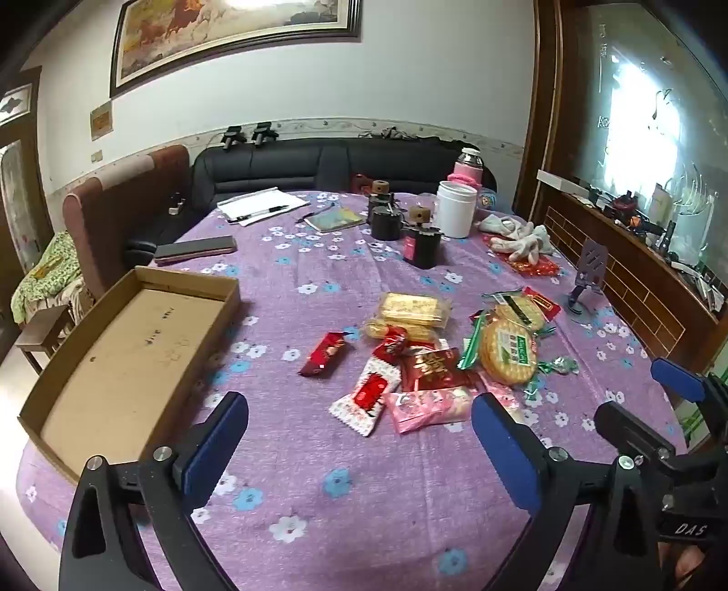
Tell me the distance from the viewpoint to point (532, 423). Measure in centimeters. 22.6 cm, roughly.
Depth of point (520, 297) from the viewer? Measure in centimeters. Depth: 36.6 cm.
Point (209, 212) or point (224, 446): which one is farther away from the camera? I'd go with point (209, 212).
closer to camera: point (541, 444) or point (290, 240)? Point (541, 444).
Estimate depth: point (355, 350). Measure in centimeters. Depth: 29.9 cm.
